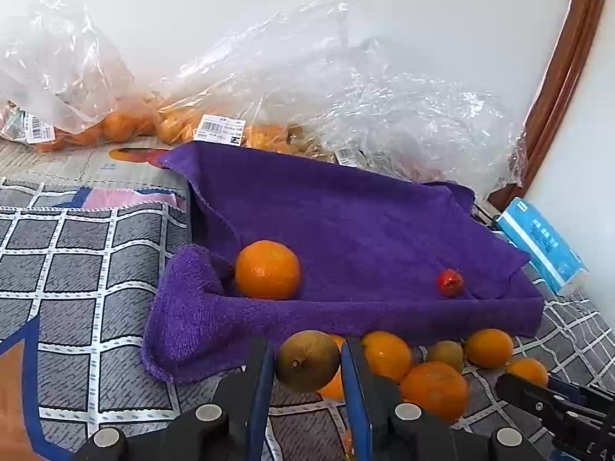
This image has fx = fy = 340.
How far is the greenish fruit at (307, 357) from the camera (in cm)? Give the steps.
Real size ≈ 2.3 cm
Edge pixels: (307, 330), (307, 392)
Size in the image = 392 - 330 = 62 px
Depth = focal length · real size / size in the image = 340 · 2.3 / 62 = 12.6 cm
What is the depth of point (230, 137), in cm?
35.8
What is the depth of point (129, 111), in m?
0.329
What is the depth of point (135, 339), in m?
0.152
